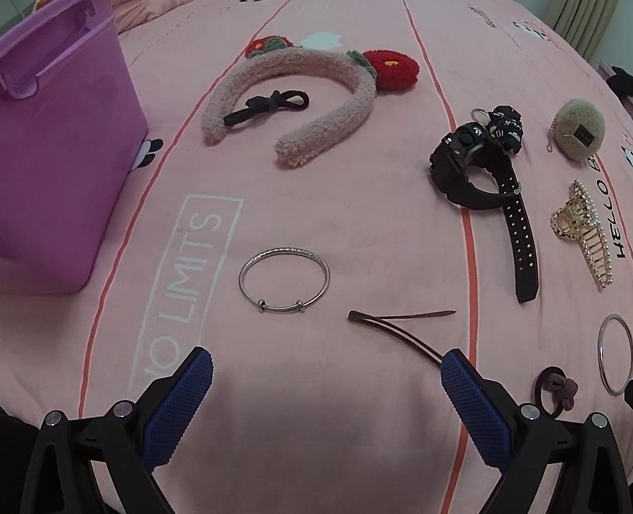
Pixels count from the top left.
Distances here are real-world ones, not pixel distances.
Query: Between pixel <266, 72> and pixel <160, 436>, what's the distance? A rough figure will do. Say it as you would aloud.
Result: thirty-two centimetres
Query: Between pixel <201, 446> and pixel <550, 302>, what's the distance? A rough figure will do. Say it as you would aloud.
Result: twenty-five centimetres
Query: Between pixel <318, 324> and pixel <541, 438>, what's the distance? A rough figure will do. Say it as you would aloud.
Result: thirteen centimetres
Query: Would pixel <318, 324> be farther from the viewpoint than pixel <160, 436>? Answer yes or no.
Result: yes
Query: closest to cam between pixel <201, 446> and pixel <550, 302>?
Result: pixel <201, 446>
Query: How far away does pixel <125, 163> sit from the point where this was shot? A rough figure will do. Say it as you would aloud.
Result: twenty-one centimetres
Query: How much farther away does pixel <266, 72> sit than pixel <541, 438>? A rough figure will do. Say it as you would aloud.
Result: twenty-one centimetres
